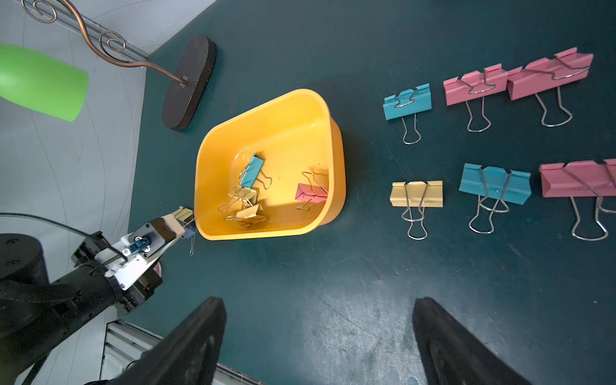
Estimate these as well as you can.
Query: Going from the bottom of the image toward the top, which do you get to later: the blue clip at 495,175 or the pink binder clip at 561,66? Answer in JSON.
Result: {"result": "the pink binder clip"}
Query: With a gradient filter shading the lower part of the frame, which of the blue clip at 495,175 or the pink binder clip at 561,66 receives heavier shading? Answer in JSON.
Result: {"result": "the blue clip"}
